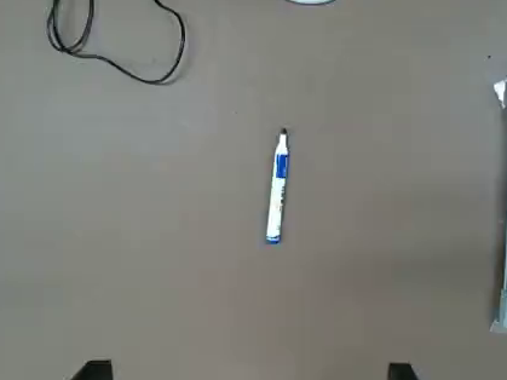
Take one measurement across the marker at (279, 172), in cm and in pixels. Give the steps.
Actual size ≈ 13.7 cm
Endpoints: (272, 244), (284, 129)
Size in pixels = √((284 − 272)² + (244 − 129)²) = 116 px
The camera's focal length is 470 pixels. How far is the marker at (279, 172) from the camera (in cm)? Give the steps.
Distance from the camera = focal length × actual size / size in pixels = 470 × 13.7 / 116 = 55.5 cm
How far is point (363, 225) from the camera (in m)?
0.571
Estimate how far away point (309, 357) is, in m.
0.595
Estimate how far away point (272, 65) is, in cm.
55.0
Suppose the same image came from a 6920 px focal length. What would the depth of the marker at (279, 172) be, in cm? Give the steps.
Distance from the camera = focal length × actual size / size in pixels = 6920 × 13.7 / 116 = 817.3 cm
